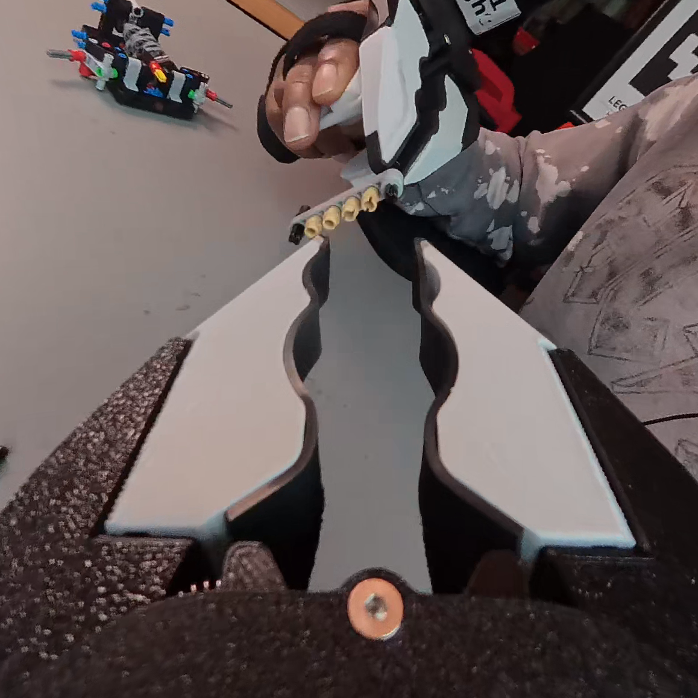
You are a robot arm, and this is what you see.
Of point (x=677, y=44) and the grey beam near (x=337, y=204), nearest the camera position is the grey beam near (x=337, y=204).
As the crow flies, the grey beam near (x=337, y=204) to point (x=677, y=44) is 78 centimetres.
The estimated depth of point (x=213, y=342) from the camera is 10 centimetres.
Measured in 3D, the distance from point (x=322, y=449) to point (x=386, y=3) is 20 centimetres.
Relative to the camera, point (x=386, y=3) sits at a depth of 18 centimetres.
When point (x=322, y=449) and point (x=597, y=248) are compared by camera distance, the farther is point (x=597, y=248).
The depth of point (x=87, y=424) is 8 centimetres.
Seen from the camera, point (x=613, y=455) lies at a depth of 7 centimetres.
